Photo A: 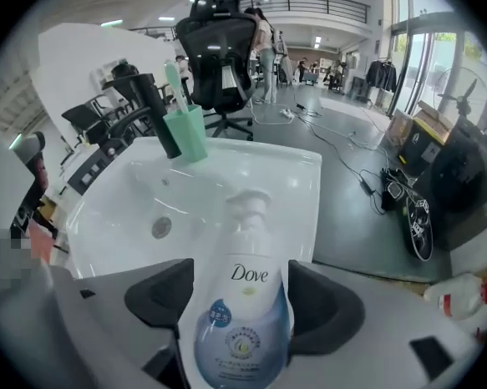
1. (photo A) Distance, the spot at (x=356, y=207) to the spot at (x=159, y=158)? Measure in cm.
113.9
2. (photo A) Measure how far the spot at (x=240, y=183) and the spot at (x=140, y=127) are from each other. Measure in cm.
277.3
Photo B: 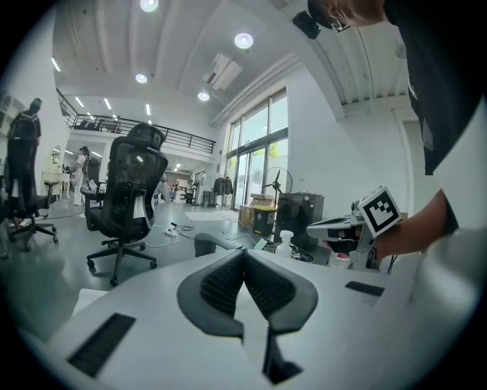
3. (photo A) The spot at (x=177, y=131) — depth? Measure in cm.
18.3
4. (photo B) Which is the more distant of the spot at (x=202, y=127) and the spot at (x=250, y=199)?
spot at (x=202, y=127)
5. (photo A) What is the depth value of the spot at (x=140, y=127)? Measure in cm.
181.0
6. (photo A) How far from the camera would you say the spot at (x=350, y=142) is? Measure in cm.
120.8
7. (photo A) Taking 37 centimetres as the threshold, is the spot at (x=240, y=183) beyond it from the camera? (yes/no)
No.
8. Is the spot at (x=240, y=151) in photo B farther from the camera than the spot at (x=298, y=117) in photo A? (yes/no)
Yes.
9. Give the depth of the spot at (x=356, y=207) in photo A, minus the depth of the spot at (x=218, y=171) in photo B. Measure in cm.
-553.2
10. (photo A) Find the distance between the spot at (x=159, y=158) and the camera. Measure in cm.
29.2
